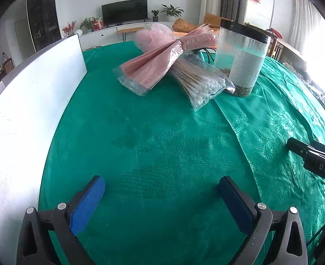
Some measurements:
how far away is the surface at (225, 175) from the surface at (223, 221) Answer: It's about 4.7 centimeters.
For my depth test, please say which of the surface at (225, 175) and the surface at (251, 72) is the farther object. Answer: The surface at (251, 72) lies farther out.
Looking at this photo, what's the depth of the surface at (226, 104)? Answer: Its depth is about 19.1 centimeters.
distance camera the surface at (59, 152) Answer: Maybe 13.5 centimeters.
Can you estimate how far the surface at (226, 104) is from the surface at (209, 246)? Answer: 18.9 centimeters or so.
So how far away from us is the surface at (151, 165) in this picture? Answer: 12.9 centimeters from the camera.
